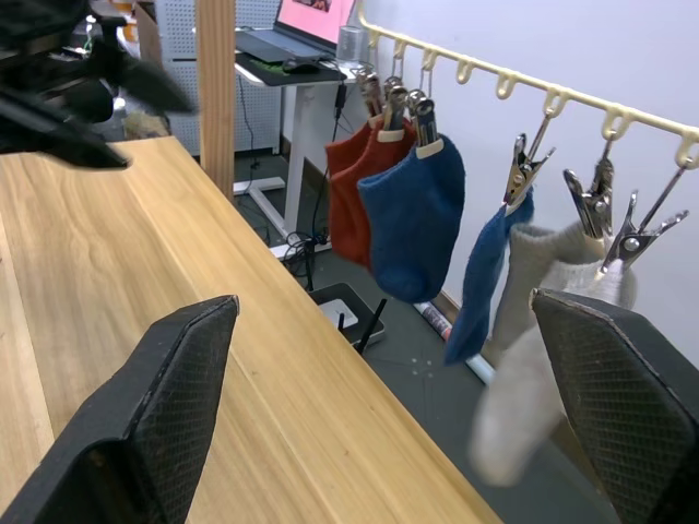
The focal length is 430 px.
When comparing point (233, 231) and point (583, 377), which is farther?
point (233, 231)

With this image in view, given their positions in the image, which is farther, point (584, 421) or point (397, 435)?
point (397, 435)

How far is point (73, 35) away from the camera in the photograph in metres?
0.229

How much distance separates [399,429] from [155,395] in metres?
0.339

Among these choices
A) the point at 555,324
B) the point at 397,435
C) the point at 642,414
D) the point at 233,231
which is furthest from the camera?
the point at 233,231

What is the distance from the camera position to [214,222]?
0.543 metres

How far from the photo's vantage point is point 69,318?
1.287 ft

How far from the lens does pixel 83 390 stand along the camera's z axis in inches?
13.34

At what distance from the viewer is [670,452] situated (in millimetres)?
61

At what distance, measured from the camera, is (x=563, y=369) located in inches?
3.71

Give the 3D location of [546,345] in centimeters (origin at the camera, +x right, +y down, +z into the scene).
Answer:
(4.9, 2.1, 10.5)

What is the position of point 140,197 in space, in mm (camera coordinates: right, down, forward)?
(-277, -83, 563)

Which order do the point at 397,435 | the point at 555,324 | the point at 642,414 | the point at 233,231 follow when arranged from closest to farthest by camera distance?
the point at 642,414 → the point at 555,324 → the point at 397,435 → the point at 233,231

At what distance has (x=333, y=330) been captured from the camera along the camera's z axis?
44.2cm

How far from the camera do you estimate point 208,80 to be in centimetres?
54.6

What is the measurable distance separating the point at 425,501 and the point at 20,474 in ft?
0.929

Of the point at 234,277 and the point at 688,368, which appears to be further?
the point at 234,277

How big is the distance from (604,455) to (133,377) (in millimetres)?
83

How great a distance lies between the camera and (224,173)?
655mm

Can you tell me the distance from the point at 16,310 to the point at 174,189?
0.259 metres

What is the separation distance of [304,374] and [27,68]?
0.301 m

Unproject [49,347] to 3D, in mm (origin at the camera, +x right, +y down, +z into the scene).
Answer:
(-258, 76, 364)
